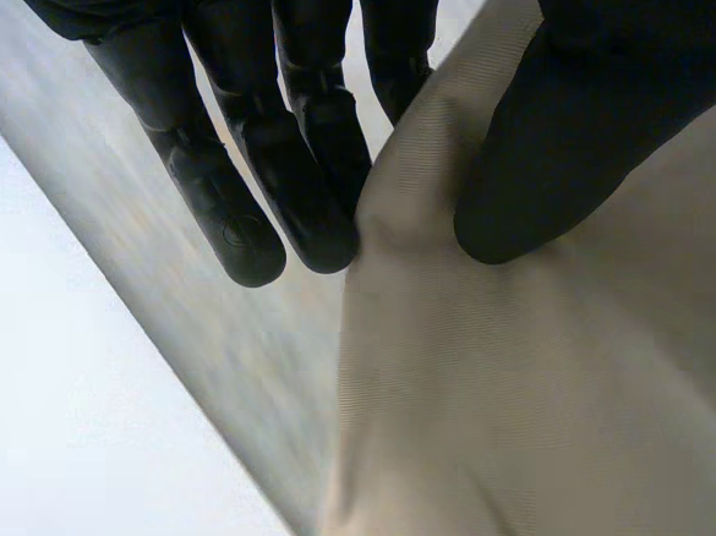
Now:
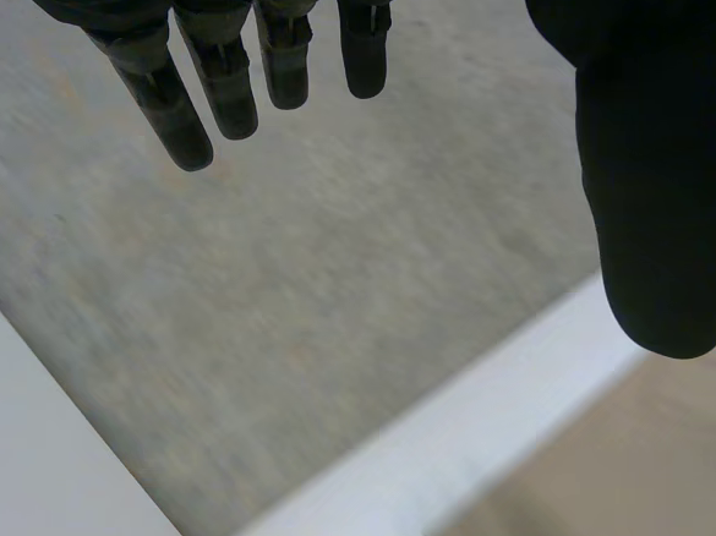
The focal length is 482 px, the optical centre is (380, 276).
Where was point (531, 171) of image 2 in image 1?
out of view
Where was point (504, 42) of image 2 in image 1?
out of view
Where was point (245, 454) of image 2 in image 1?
out of view
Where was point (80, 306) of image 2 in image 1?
[267, 388]
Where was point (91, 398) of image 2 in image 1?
[286, 498]
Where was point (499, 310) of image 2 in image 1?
out of view
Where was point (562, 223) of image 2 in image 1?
out of view
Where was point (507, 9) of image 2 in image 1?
out of view
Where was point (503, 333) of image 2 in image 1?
out of view
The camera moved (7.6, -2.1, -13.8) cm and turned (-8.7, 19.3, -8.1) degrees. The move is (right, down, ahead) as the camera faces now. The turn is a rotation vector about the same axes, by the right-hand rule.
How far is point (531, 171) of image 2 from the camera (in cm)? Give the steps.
In image 1: out of view, so can't triangulate
Estimated depth ≈ 66.7 cm
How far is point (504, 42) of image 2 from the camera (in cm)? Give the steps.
In image 1: out of view, so can't triangulate
Estimated depth ≈ 65.0 cm
